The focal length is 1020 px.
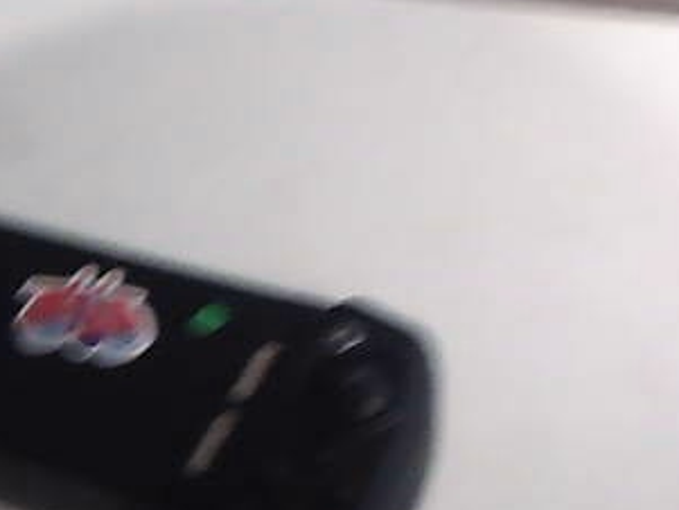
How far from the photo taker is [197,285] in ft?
1.020

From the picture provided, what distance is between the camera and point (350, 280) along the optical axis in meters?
0.344

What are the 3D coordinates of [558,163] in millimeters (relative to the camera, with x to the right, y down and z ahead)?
(79, -33, 374)

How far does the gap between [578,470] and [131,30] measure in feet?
0.967

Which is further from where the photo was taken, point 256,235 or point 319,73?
point 319,73

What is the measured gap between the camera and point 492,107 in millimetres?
402

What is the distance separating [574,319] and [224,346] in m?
0.111

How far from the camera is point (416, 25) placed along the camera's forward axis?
1.466ft

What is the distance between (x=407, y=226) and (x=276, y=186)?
0.055 metres

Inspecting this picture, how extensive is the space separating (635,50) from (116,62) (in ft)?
0.716

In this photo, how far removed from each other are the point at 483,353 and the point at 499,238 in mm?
51

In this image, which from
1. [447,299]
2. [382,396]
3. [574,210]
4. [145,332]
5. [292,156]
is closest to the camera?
[382,396]

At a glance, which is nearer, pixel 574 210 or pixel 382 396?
pixel 382 396

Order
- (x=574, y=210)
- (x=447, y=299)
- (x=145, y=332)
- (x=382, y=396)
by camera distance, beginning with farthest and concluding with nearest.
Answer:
(x=574, y=210)
(x=447, y=299)
(x=145, y=332)
(x=382, y=396)

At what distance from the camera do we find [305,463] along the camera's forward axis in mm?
251

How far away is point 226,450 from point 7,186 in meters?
0.189

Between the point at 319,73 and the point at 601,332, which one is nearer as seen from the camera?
the point at 601,332

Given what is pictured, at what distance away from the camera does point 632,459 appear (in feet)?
0.928

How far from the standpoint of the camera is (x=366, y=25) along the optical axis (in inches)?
17.77

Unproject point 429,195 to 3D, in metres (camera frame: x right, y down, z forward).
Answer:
(0.032, -0.021, 0.370)

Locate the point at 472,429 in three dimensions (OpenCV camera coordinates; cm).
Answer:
(3.9, 5.1, 29.6)

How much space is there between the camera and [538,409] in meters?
0.299

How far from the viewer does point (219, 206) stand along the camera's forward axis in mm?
379
